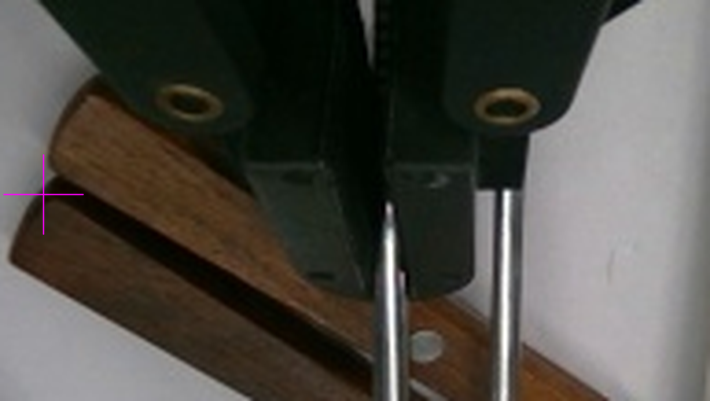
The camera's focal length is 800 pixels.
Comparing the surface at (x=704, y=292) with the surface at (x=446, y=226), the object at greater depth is the surface at (x=704, y=292).
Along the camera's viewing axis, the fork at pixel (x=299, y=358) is 4.9 in out.
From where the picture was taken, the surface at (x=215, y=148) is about 4.8 in away.
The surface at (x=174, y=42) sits 2.5 in from the camera.
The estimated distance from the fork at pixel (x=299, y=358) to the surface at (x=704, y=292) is 2.7 in.
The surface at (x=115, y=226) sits 4.8 in from the camera.
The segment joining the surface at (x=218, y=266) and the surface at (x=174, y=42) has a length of 2.6 in.
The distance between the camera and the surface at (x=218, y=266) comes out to 5.0 in.
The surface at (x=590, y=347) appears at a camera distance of 5.2 in.
